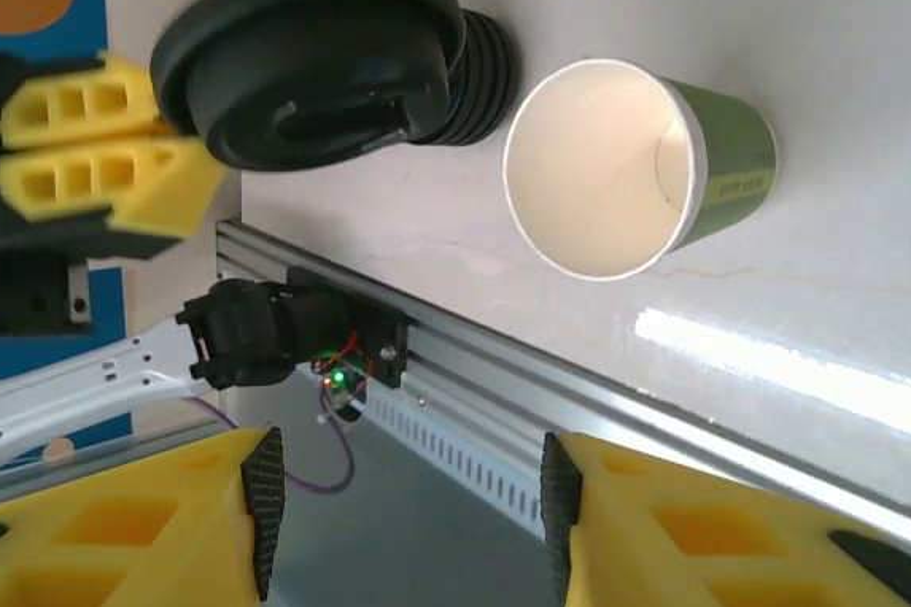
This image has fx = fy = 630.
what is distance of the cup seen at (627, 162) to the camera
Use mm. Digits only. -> 321
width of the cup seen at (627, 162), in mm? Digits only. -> 109
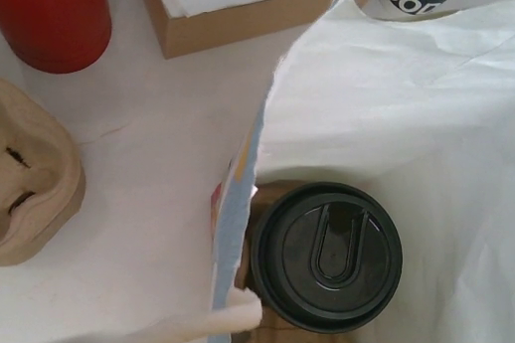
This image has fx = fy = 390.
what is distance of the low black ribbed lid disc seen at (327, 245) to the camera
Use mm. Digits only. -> 221
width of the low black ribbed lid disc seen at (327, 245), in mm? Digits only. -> 87
